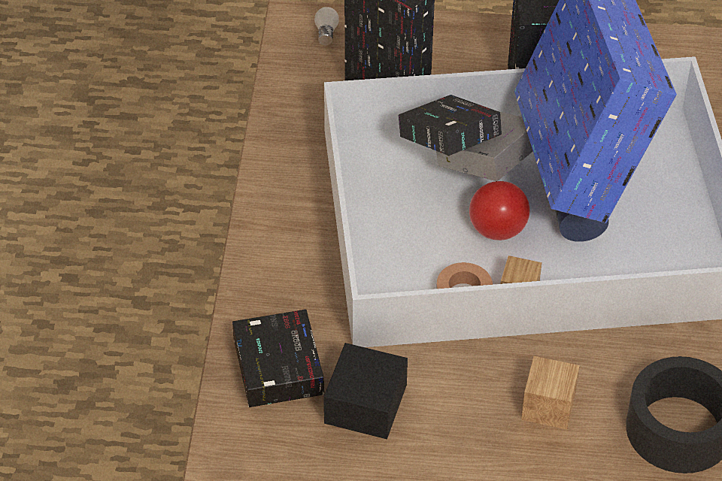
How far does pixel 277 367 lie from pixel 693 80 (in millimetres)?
568

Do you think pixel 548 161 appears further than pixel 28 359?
No

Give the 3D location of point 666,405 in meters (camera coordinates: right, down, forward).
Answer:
(0.294, 0.159, 1.863)

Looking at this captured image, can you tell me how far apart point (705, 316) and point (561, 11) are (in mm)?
342

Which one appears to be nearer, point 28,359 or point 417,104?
point 417,104

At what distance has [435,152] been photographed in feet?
6.823

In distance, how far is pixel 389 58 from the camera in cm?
206.5

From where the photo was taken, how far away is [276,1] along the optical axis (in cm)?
224.3

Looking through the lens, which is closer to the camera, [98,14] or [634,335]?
[634,335]

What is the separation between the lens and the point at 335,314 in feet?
6.349

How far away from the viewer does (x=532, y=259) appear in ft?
6.498

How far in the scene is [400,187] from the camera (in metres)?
2.046

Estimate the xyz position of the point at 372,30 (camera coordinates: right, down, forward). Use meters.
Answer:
(0.012, -0.223, 2.054)

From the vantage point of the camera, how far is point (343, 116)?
6.829 feet

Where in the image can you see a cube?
[550, 392]

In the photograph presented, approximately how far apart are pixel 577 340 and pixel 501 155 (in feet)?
0.678

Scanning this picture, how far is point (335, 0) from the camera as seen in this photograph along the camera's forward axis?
3659 mm

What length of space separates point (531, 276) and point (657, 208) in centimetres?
19.1
